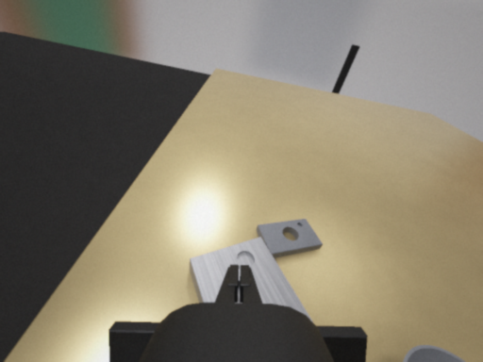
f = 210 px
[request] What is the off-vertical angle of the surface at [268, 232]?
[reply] 89°.
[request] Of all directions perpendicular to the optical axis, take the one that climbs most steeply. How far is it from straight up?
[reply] 37°.
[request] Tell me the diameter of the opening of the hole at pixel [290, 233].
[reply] 1.9 centimeters.
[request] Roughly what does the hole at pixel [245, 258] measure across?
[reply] 1.7 centimeters.
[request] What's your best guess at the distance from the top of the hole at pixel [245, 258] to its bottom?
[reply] 0.3 centimeters.
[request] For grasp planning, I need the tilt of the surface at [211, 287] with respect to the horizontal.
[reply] 0°.
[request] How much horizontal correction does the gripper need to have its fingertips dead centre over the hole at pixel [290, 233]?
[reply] 9.6 centimeters.
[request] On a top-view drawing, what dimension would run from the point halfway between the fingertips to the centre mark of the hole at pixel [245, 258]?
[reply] 3.0 centimeters.
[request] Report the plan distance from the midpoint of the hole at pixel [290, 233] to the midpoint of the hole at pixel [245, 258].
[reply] 6.9 centimeters.
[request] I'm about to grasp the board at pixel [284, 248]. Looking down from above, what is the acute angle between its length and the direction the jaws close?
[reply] 18°.
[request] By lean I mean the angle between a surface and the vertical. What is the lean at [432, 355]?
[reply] 42°.
